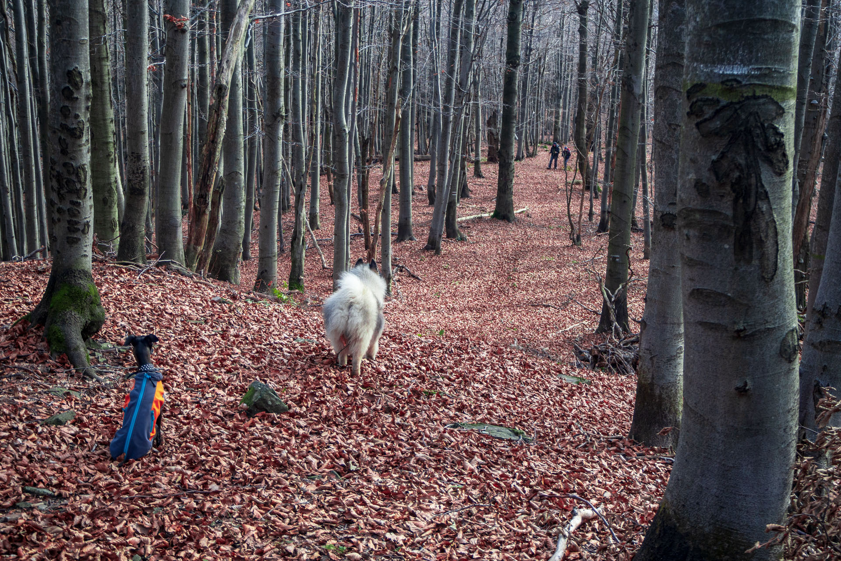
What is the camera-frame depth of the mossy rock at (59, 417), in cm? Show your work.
Edges: (43, 423), (75, 413)
Physical size parallel to the image plane ≈ 26.4 cm
Size in pixels = √((75 - 43)² + (423 - 413)²) = 34 px
Focal length ≈ 540 px
Distance from the camera = focal length · physical size / size in pixels = 540 · 26.4 / 34 = 419.3 cm
